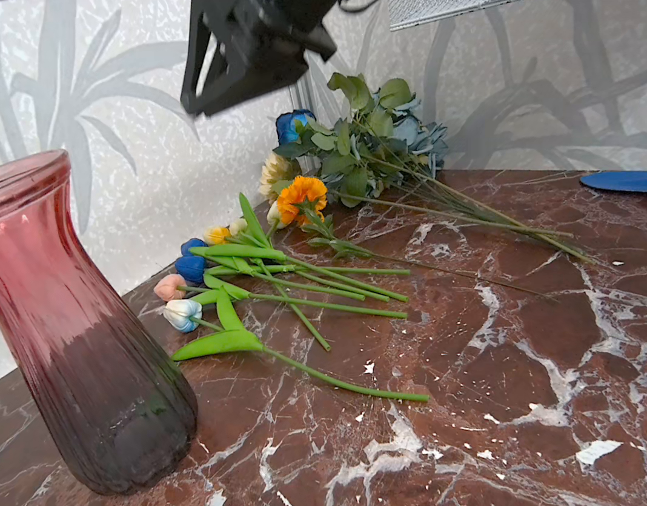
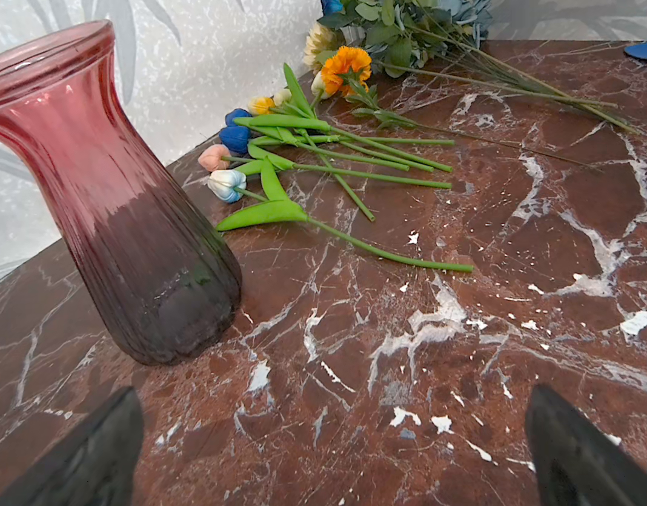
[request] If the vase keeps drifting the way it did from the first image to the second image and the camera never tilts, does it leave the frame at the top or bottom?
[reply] Top.
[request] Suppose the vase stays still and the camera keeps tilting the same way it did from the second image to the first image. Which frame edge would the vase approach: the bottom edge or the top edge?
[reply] The bottom edge.
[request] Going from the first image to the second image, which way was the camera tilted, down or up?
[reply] Down.
